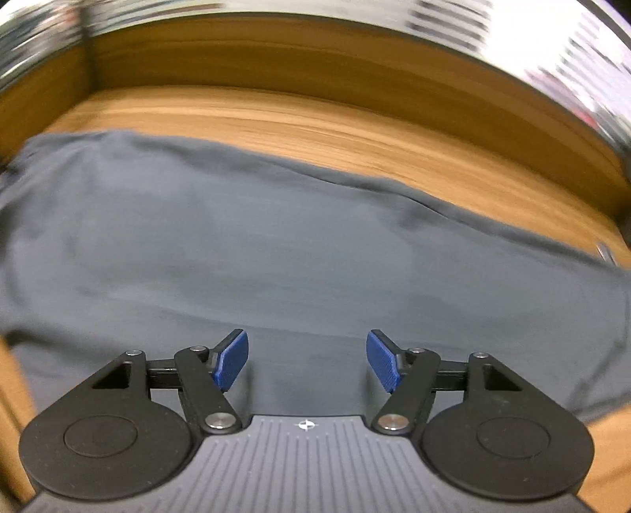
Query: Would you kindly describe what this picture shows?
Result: A black and grey gripper with blue fingertips is positioned in front of a piece of grey fabric spread over a wooden surface with a curved edge.
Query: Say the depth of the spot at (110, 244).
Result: 18.4 cm.
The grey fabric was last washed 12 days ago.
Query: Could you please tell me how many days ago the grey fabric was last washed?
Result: The grey fabric was last washed 12 days ago.
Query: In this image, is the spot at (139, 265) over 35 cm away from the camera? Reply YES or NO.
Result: NO.
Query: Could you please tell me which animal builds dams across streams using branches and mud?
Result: Beavers build dams across streams using branches and mud.
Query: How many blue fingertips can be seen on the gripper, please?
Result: Two blue fingertips.
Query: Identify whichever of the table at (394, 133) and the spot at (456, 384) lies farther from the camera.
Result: The table at (394, 133).
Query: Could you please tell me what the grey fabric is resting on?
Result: The grey fabric is lying on a wooden surface.
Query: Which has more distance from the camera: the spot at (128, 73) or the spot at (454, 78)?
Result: The spot at (128, 73).
